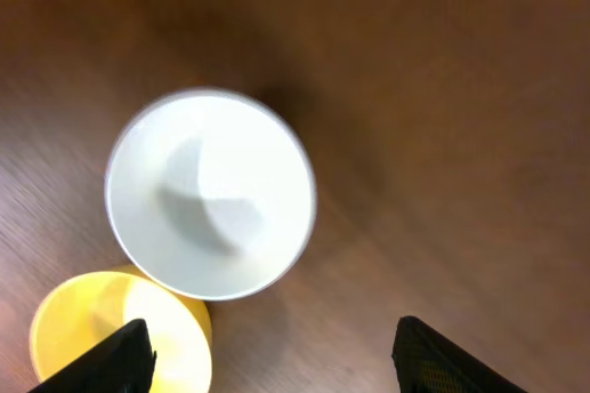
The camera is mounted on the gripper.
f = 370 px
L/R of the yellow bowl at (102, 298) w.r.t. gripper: left
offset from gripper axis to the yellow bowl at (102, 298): left: 13 cm / down: 11 cm
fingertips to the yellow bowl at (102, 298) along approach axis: 15 cm
